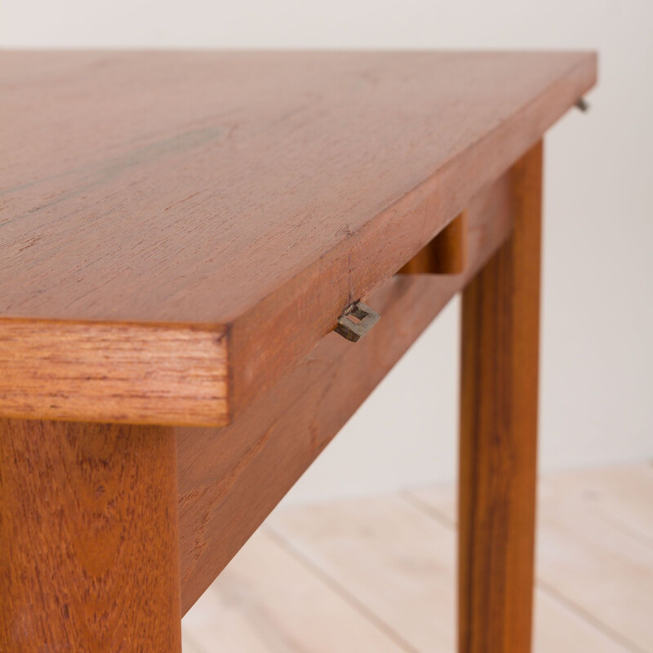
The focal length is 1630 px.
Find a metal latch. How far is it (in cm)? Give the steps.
Position in the image: (356, 326)
Endpoints: (339, 333), (374, 310)
Span in pixels = √((374 - 339)² + (333 - 310)²) = 42 px
True span ≈ 1.6 cm
Depth = focal length · true span / span in pixels = 1630 · 1.6 / 42 = 62.1 cm
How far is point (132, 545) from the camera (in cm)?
59.3
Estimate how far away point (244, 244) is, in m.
0.60
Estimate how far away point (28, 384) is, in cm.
53.2
